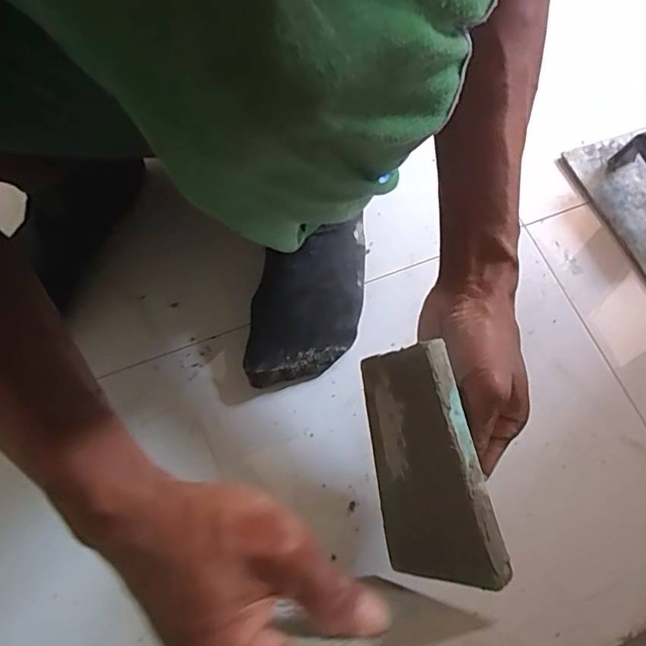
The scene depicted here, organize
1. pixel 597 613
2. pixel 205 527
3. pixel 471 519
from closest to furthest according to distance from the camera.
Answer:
pixel 205 527 < pixel 471 519 < pixel 597 613

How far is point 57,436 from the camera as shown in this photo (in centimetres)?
26.1

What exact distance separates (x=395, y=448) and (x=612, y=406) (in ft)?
0.814

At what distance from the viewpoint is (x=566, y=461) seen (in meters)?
0.429

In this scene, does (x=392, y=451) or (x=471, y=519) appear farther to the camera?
(x=392, y=451)

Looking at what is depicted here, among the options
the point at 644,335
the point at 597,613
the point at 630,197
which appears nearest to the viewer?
the point at 597,613

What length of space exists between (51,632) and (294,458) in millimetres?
227

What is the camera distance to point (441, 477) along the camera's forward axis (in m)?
0.304

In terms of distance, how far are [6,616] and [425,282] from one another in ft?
1.523

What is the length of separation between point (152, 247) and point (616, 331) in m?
0.498

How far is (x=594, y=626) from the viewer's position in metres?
0.379

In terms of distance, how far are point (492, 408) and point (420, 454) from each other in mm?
54

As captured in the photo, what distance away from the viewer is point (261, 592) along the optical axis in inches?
8.99

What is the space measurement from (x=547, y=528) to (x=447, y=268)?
24.2 cm

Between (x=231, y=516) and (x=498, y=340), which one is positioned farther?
(x=498, y=340)

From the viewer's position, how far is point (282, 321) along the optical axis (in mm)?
482

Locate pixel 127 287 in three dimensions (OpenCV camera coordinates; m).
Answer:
(-0.201, -0.037, 0.559)

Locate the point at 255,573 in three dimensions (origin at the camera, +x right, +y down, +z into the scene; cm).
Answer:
(-2.8, 11.1, 22.8)

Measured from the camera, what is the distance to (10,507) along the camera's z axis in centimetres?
47.9

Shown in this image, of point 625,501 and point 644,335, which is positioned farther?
point 644,335

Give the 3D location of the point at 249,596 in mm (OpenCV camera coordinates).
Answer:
(-30, 120, 225)

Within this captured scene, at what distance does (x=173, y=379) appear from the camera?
505 millimetres

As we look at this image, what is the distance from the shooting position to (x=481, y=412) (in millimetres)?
305
